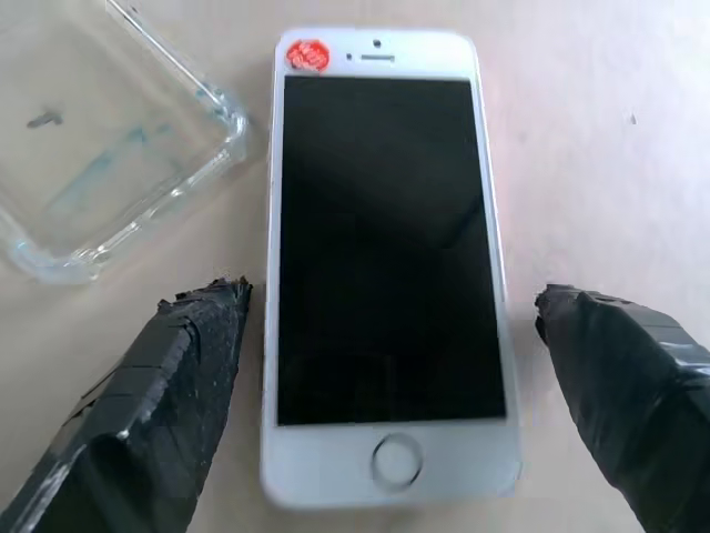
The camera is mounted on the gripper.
To describe the white smartphone @ (x=391, y=404) compared to the home button @ (x=397, y=458) in real life, which word is inaccurate, smaller or bigger? Format: JSON

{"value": "smaller"}

When packing a bag, which of the round red sticker @ (x=308, y=54) or the white smartphone @ (x=391, y=404) is the bulkier item to fit in? Format: JSON

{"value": "the white smartphone"}

